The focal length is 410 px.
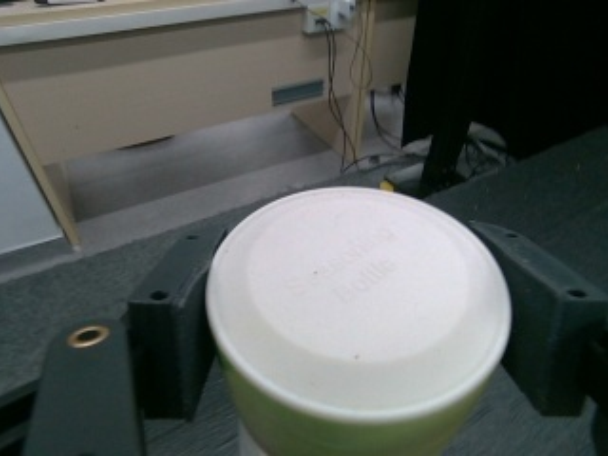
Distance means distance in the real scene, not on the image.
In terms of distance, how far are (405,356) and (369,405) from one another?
0.010m

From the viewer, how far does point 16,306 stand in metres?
1.368

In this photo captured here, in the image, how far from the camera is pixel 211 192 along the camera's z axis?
1.844 metres

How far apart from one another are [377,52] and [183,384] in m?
1.732

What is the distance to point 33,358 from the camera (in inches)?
48.21

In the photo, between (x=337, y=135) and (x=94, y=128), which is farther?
(x=337, y=135)

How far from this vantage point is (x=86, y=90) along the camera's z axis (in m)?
1.272

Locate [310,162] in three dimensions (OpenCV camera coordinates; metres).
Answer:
(0.032, -0.320, 2.025)

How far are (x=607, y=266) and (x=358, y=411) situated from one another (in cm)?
29.5

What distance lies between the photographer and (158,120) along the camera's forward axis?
143.3cm

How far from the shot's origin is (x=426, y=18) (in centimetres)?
133.8

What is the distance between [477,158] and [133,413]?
1.815 meters

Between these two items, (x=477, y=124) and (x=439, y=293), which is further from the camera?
(x=477, y=124)

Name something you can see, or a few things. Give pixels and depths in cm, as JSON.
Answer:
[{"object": "lid", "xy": [356, 295], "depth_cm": 7.5}]

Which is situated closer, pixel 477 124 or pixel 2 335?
pixel 2 335

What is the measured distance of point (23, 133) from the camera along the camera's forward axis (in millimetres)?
1268

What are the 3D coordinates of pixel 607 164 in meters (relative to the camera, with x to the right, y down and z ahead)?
(0.277, -0.058, 0.375)

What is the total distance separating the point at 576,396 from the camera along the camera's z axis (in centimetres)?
7.5
